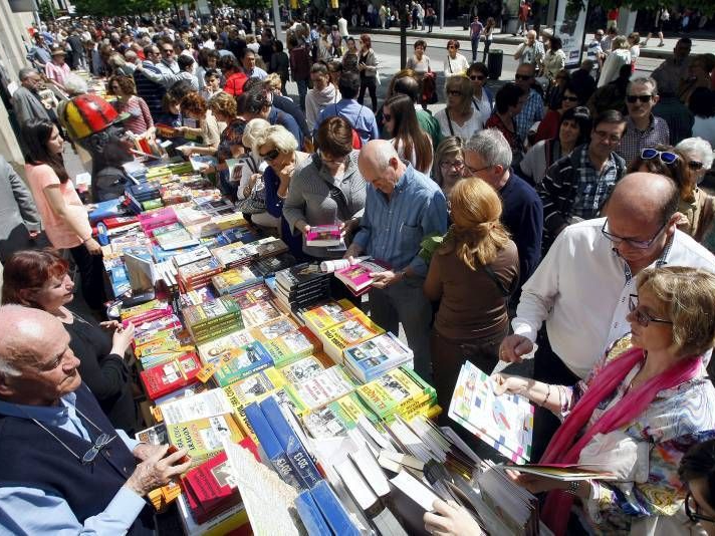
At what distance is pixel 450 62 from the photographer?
358 inches

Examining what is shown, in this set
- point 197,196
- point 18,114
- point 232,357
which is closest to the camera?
point 232,357

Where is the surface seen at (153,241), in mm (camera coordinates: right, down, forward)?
(-1826, -239, 3952)

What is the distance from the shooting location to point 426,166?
13.8 feet

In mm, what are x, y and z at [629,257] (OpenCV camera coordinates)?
(1231, -48, 1911)

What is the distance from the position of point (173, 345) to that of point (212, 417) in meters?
0.75

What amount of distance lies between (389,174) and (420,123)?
6.70 ft

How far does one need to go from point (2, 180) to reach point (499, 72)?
43.3 ft

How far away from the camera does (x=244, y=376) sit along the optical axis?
2.35 metres

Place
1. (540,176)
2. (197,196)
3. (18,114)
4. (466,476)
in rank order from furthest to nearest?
(18,114), (197,196), (540,176), (466,476)

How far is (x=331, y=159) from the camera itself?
312 centimetres

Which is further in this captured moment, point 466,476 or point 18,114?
point 18,114

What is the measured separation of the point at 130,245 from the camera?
390cm

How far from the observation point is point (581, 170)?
10.5 feet

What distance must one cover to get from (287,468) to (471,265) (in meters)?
1.35

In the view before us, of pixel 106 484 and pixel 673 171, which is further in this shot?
pixel 673 171

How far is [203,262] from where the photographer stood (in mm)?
3389

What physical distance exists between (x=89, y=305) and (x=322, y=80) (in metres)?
4.62

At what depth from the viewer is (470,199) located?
2.23 meters

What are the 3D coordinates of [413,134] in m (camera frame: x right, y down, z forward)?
(0.54, -1.29, 4.13)

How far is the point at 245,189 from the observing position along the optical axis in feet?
13.6

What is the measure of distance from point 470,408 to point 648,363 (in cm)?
66
